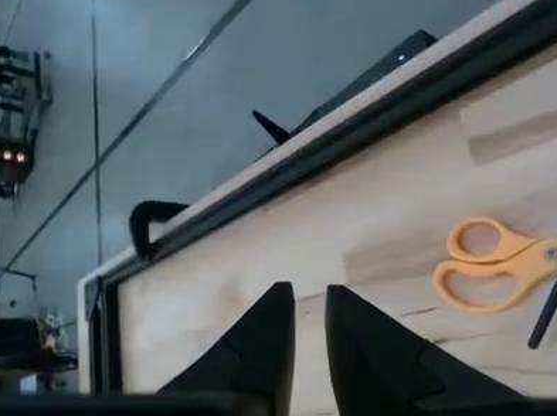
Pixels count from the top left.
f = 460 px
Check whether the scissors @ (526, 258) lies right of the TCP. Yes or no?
Yes.
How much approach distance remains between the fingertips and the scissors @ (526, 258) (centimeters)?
The scissors @ (526, 258) is 13.4 cm ahead.
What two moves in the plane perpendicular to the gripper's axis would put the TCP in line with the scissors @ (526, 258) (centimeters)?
It's 13.3 cm to the right and 5.1 cm down.
